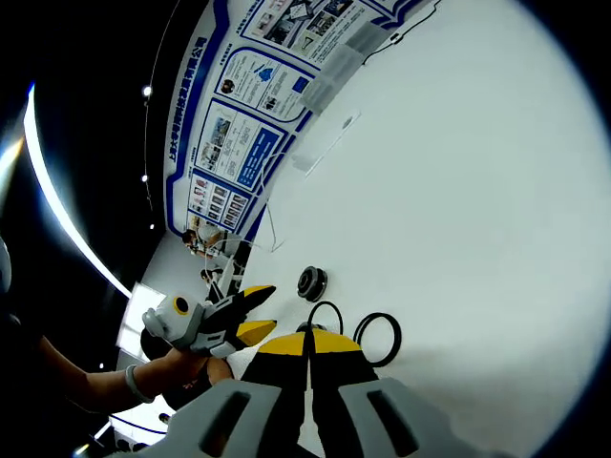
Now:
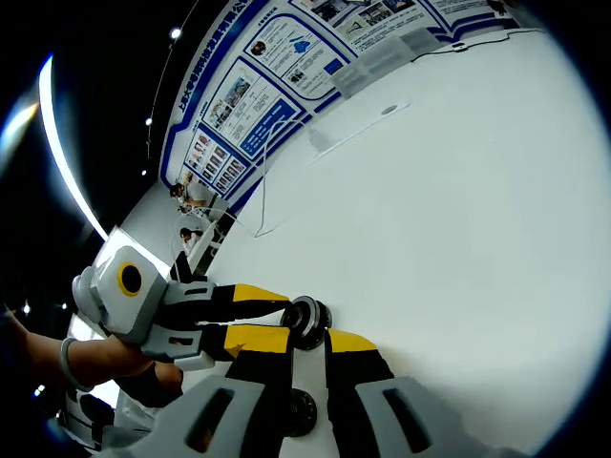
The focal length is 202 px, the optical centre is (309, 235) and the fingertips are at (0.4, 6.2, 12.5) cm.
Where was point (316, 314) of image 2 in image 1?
[316, 275]
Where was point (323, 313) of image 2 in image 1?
[320, 274]
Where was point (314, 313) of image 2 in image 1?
[315, 275]
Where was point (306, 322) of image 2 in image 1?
[312, 280]
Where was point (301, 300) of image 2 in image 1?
[308, 269]
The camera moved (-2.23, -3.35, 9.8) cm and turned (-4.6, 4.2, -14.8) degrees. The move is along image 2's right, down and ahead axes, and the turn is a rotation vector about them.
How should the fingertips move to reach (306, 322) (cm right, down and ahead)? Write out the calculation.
In image 1: (312, 280)
Lens distortion: too large to triangulate
Estimated depth ≈ 13.6 cm
Right of the camera ≈ -0.2 cm
Down from the camera ≈ 6.3 cm
Offset = (right, down, depth) − fingertips = (-0.2, 6.3, 13.6) − (0.4, 6.2, 12.5) = (-0.6, 0.1, 1.1) cm
If I closed now, would that point be between the fingertips? maybe
